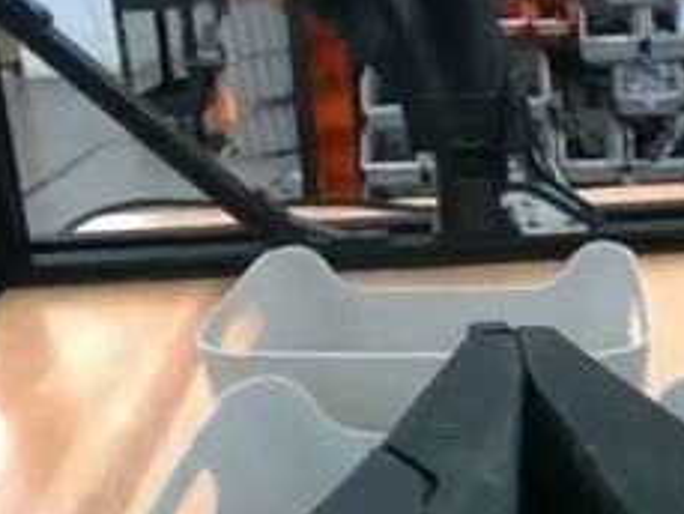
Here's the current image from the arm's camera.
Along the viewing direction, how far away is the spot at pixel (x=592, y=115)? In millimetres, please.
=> 2281mm
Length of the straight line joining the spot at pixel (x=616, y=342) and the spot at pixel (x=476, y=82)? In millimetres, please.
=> 219mm
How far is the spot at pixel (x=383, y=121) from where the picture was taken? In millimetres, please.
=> 2377mm
